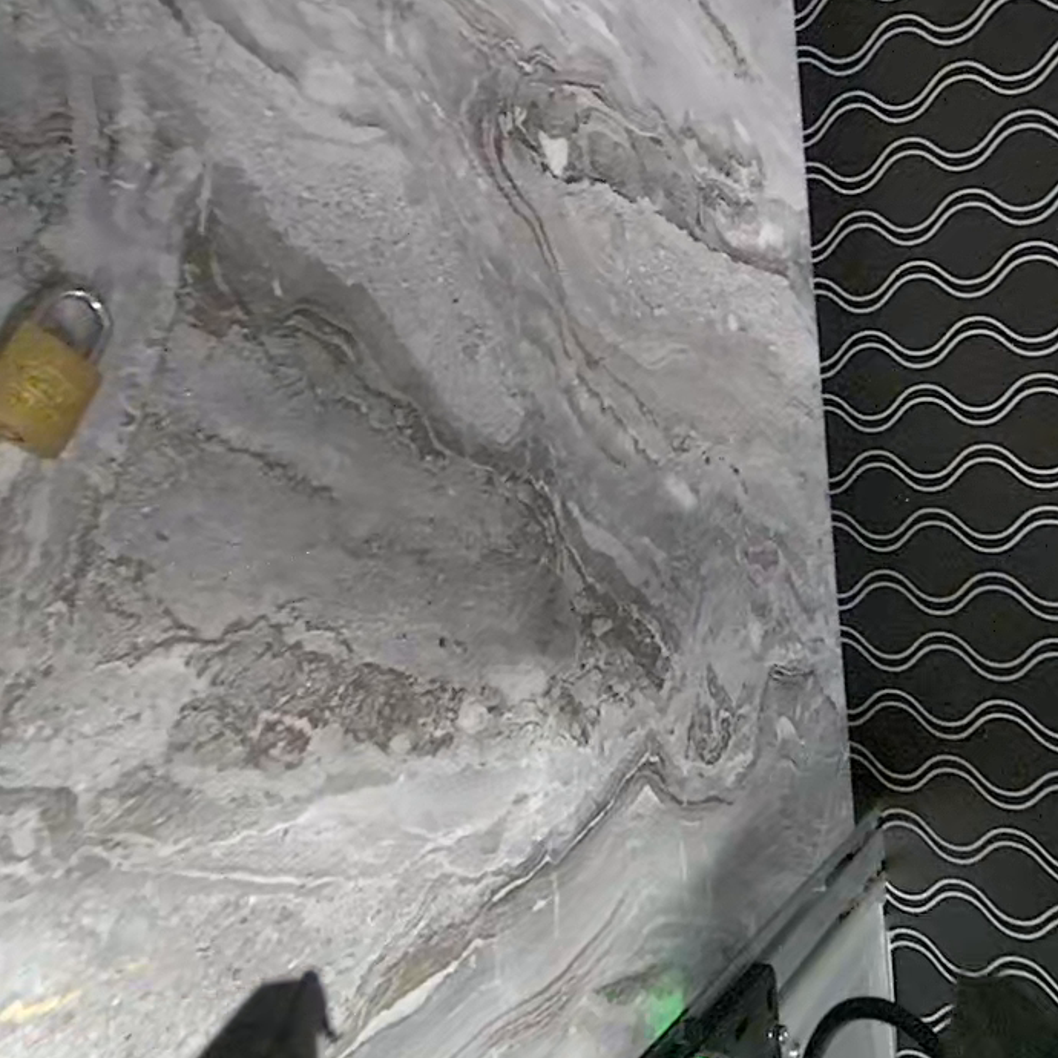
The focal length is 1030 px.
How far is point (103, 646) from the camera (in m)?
0.281
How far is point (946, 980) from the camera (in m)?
0.729
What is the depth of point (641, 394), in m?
0.521
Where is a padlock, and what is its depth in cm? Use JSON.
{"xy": [29, 393], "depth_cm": 25.7}
